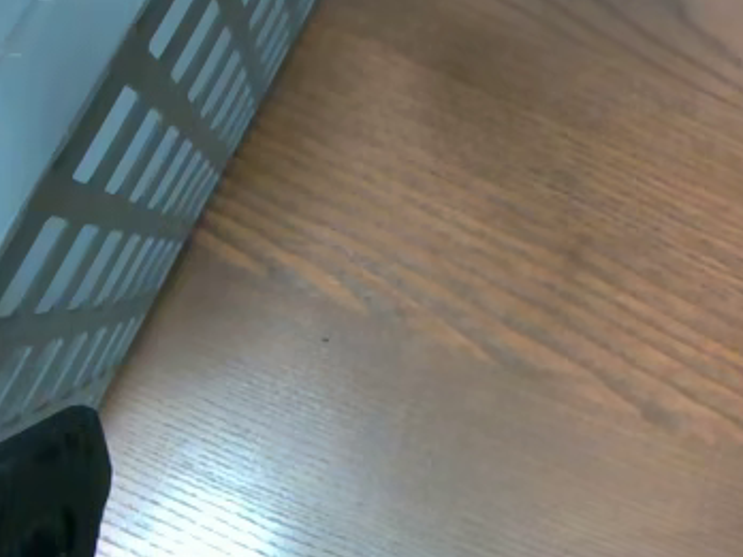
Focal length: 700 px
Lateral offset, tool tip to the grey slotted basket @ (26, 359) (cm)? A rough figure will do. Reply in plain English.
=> I need to move sideways to line up with the grey slotted basket, and the move is 11 centimetres left.
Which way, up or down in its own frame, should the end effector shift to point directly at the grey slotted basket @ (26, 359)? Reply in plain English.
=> To aim directly at the grey slotted basket @ (26, 359), the end effector must shift, in its own frame, down.
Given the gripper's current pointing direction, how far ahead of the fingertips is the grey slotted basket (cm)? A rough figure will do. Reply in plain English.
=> Along the tool axis, the grey slotted basket sits beyond the tool tip by 8 centimetres.
